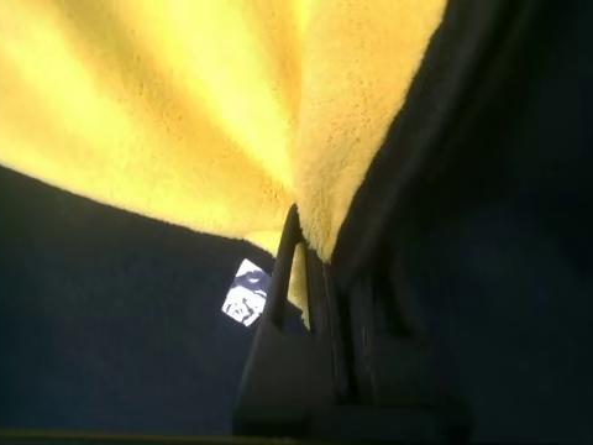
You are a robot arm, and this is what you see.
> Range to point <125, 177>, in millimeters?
~179 millimeters.
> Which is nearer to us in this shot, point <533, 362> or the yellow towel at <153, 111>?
Point <533, 362>.
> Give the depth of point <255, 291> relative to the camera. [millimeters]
~165 millimeters.
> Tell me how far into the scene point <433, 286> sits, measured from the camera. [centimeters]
~14.3 centimeters.
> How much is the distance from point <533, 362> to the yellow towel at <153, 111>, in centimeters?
~17.4 centimeters.
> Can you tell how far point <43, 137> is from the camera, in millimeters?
~188 millimeters.
